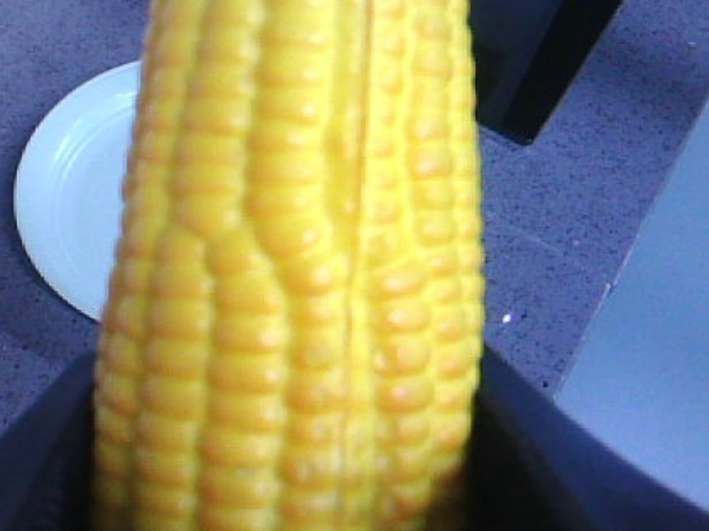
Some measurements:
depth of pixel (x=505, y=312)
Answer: approx. 0.502 m
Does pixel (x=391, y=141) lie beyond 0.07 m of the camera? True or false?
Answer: true
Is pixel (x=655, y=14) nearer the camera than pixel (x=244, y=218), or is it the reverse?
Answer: pixel (x=244, y=218)
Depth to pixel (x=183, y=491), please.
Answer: approx. 0.086 m
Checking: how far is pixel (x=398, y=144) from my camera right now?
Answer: approx. 0.090 m
